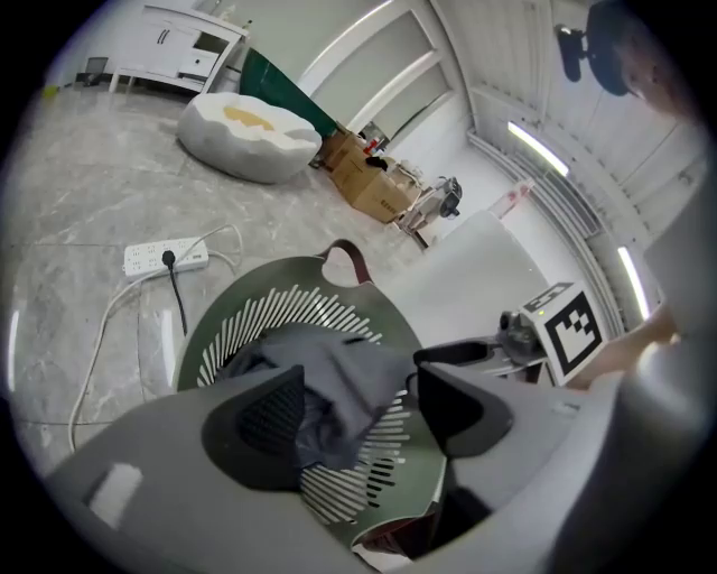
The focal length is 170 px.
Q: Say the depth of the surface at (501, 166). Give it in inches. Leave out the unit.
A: 98
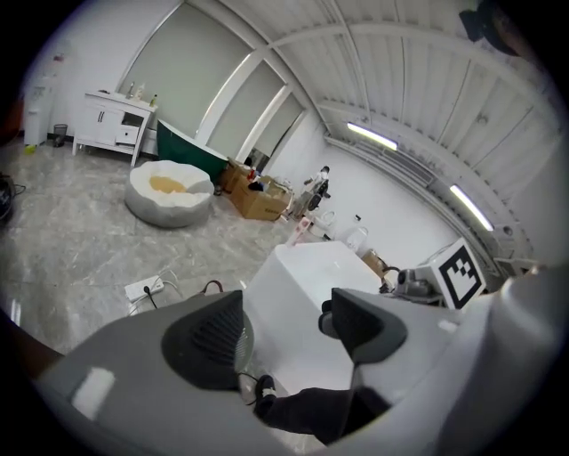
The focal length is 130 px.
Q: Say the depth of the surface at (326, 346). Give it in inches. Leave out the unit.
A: 16
